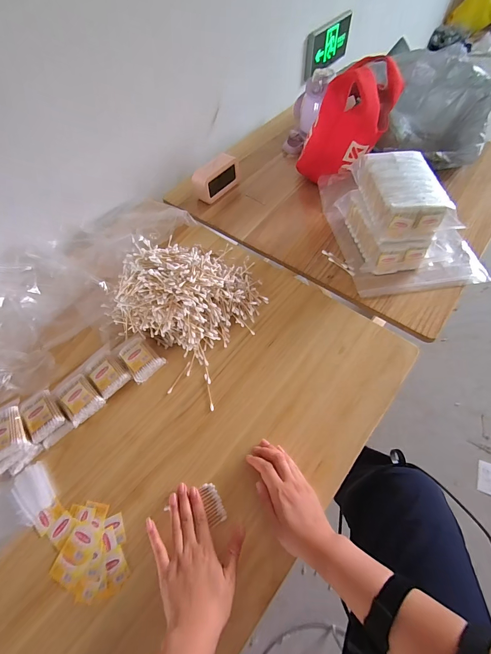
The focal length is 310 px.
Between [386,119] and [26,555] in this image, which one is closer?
[26,555]

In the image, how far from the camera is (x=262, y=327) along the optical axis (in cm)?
62.8

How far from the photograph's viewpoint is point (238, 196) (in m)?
0.88

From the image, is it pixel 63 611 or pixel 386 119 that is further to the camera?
pixel 386 119

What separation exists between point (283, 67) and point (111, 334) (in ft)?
3.73

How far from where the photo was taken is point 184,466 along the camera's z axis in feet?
1.68

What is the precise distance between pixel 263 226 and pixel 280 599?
0.97 m

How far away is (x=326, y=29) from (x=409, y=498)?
5.355ft

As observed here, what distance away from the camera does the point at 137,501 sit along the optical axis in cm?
48.9

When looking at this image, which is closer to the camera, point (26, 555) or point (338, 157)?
point (26, 555)

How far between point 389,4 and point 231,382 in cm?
216.9

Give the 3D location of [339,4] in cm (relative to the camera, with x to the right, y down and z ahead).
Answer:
(39.2, -134.7, 130.2)

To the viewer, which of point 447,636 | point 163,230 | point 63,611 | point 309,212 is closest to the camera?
point 447,636

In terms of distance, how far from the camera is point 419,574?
0.41 meters

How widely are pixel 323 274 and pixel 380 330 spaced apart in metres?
0.18

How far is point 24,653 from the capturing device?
409mm

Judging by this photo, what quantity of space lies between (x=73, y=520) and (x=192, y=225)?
25.44 inches

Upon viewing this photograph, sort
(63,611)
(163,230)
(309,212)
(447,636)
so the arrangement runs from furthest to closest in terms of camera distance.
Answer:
(309,212) → (163,230) → (63,611) → (447,636)

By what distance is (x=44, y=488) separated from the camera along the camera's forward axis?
0.50 meters

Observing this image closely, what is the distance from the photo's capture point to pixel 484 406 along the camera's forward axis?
3.395 ft

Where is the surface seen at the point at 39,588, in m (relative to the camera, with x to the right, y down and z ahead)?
(-0.292, 0.370, 0.441)

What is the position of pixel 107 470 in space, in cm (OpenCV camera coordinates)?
(-22.7, 23.7, 51.4)

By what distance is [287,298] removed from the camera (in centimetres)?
65.7
